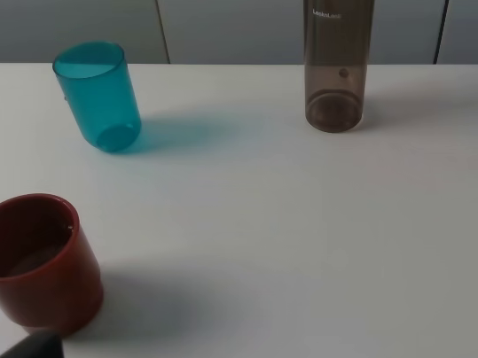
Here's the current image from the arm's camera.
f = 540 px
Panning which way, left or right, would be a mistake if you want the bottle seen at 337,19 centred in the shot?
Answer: left
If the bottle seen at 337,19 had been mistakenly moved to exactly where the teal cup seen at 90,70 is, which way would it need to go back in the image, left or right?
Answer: right
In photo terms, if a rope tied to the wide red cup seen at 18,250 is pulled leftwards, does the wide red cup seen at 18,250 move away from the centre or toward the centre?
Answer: away from the centre
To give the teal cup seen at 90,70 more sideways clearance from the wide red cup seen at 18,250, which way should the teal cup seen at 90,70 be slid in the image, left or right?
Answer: right
